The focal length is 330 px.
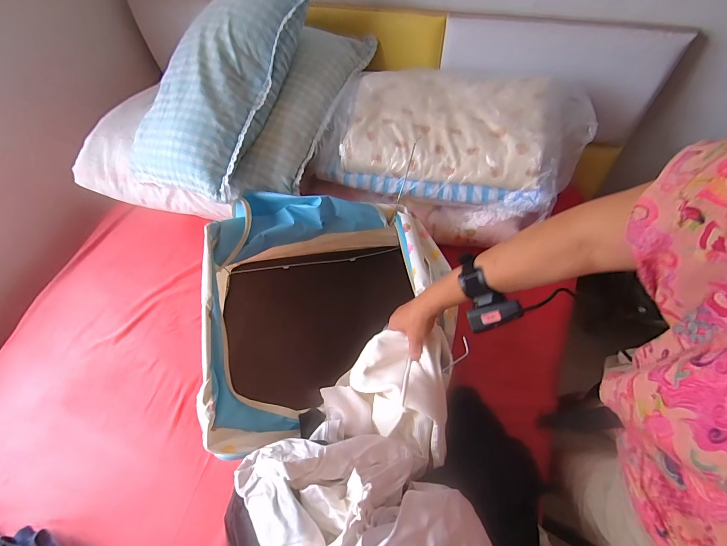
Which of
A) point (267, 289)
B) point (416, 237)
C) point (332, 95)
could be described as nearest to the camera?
point (416, 237)

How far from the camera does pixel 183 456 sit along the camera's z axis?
2.306ft

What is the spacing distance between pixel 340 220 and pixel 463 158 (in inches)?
11.74

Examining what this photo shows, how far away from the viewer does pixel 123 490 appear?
70.3 cm

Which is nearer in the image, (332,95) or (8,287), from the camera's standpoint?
(332,95)

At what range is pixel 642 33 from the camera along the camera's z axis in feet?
2.32

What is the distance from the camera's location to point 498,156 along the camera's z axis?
70.0 cm

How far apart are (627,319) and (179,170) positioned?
1.27 metres

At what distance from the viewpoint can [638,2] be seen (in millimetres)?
688

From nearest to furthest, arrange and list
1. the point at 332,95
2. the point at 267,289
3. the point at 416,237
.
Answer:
the point at 416,237
the point at 332,95
the point at 267,289

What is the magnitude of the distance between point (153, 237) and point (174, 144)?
0.40 metres

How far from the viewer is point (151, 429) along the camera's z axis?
2.431ft

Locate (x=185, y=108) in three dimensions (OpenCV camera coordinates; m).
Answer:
(-0.360, -0.333, 0.673)

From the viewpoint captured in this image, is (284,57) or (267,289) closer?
(284,57)

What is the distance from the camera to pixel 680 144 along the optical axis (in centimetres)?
89.4

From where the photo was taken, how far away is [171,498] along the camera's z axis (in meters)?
0.68

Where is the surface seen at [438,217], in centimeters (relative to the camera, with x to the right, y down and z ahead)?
(18.6, -13.8, 83.2)

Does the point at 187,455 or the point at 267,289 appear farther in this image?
the point at 267,289

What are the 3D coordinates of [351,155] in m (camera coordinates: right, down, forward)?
(-0.027, -0.271, 0.769)

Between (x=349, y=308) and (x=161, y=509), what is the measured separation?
0.60m

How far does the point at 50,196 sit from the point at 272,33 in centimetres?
85.2

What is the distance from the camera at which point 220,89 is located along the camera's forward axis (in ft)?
2.22

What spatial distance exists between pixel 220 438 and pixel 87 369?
0.58 metres
